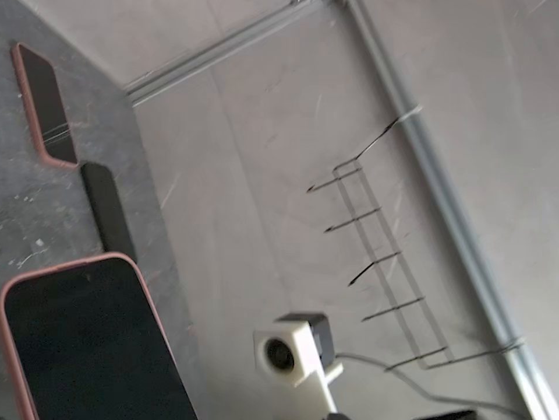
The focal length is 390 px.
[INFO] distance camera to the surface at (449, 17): 0.810m.
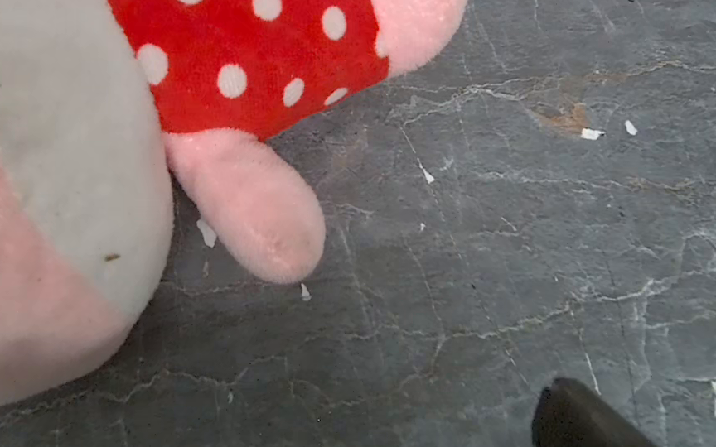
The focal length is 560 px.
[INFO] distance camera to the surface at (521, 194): 0.187m.
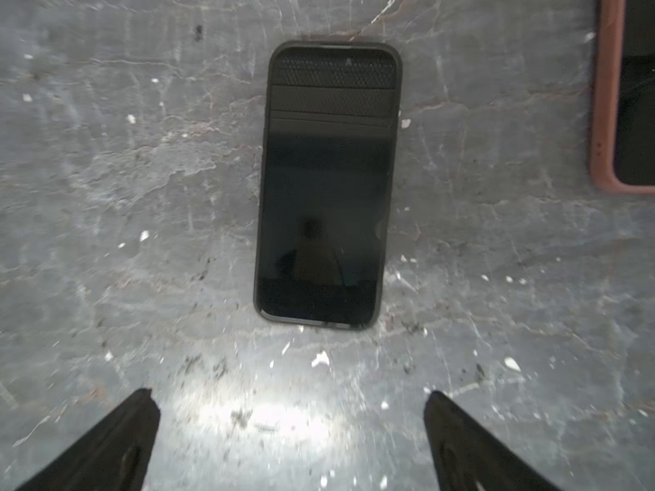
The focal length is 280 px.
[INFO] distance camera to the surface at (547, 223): 0.173m.
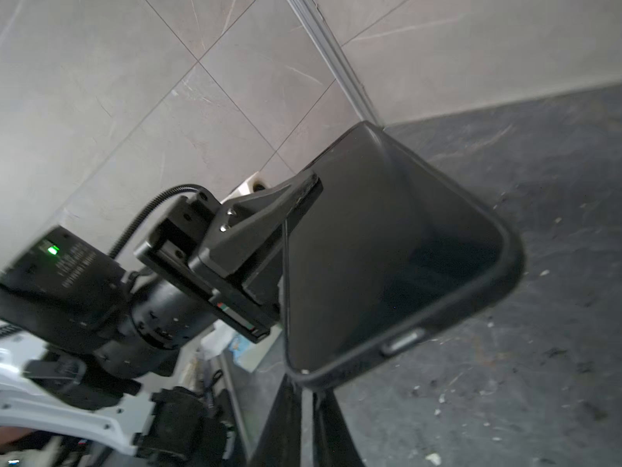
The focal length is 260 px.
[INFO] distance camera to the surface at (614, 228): 0.271m.
